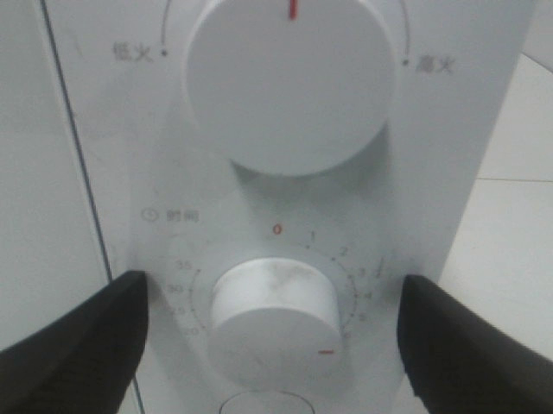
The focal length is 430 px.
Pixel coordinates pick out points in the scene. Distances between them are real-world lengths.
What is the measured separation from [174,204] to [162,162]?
0.01 meters

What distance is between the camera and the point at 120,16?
0.273ft

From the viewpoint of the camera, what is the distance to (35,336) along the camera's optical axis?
0.252ft

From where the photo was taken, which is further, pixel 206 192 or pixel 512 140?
pixel 512 140

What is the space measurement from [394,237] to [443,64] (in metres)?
0.04

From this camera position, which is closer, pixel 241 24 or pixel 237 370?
pixel 241 24

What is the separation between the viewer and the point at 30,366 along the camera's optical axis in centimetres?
6.6

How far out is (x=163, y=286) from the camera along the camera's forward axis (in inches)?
4.81

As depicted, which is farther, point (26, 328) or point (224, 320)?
point (26, 328)

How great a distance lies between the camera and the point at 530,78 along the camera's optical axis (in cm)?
63.9

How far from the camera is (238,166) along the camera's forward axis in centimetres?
10.0

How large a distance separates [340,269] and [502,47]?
6.5 centimetres

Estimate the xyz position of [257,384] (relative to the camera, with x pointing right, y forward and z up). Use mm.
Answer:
(-5, 122, -54)

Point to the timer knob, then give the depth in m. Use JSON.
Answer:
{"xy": [275, 305], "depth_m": 0.107}

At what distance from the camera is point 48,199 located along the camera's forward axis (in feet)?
0.35

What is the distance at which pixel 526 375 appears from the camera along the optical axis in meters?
0.07

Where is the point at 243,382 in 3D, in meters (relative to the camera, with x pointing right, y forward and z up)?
(-0.009, 0.122, -0.054)

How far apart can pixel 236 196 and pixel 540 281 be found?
10.60 inches
